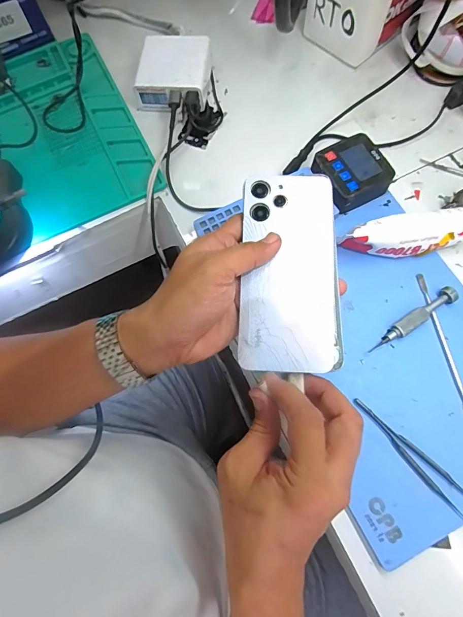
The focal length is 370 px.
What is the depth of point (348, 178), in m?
0.41
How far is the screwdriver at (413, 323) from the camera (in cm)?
37.7
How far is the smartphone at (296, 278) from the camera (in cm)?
30.6
